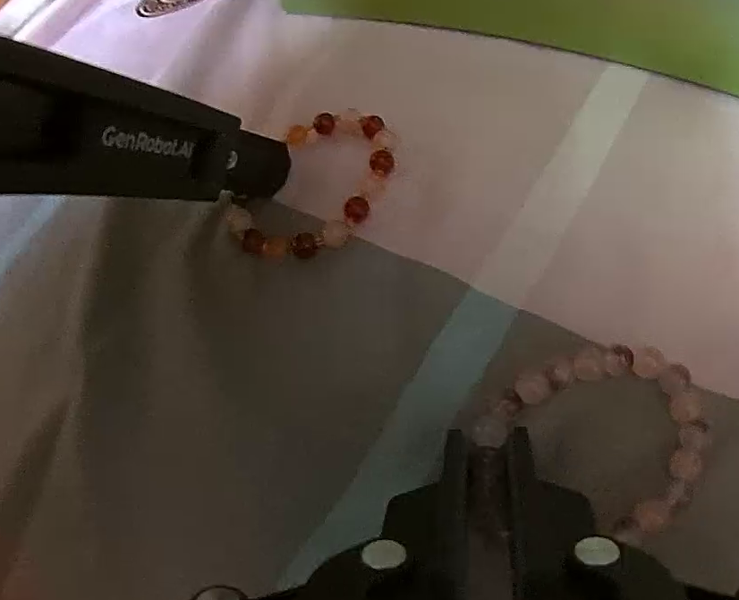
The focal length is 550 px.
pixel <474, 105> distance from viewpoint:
18 cm.
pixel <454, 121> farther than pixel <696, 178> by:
3 cm.
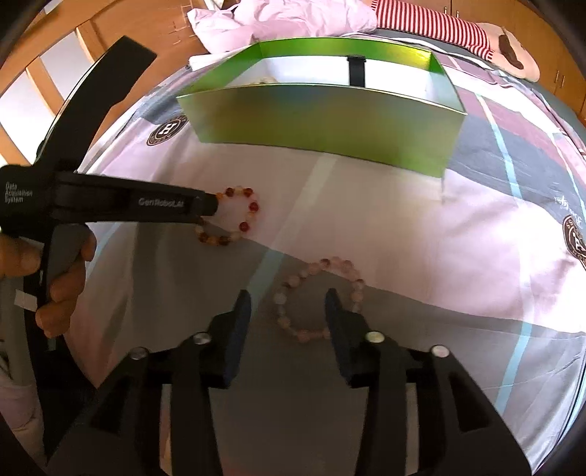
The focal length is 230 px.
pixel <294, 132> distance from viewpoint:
18 cm.
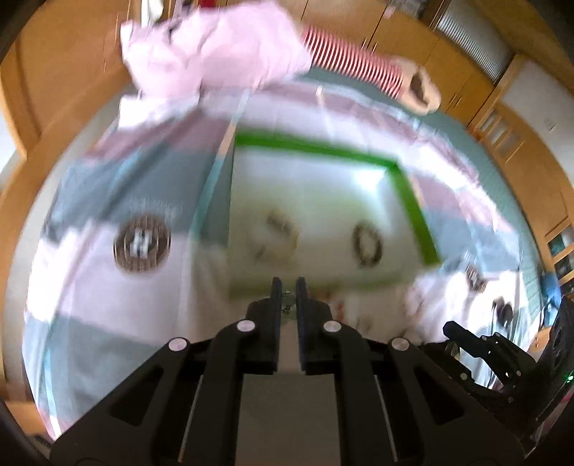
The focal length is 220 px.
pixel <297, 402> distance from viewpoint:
18 cm.
